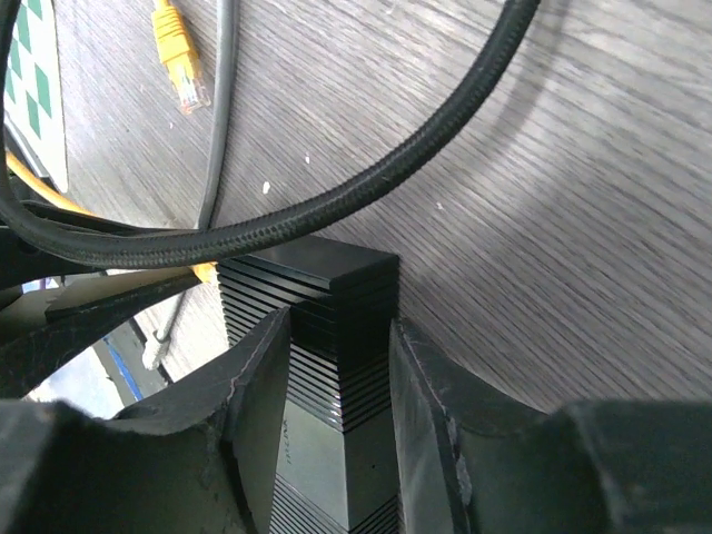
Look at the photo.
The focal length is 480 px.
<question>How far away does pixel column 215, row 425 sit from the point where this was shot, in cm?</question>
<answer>In this image, the depth of pixel column 215, row 425 is roughly 6.2 cm.</answer>
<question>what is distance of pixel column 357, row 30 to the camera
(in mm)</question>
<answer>Looking through the camera, pixel column 357, row 30 is about 137 mm away.</answer>
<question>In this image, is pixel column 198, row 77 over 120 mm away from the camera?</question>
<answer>yes</answer>
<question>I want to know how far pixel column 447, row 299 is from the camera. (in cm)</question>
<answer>From where the picture was taken, pixel column 447, row 299 is about 13.8 cm away.</answer>
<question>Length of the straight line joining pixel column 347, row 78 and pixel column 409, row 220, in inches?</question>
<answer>A string stretched from pixel column 347, row 78 to pixel column 409, row 220 would measure 1.8 in.</answer>
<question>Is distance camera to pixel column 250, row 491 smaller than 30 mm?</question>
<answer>no</answer>
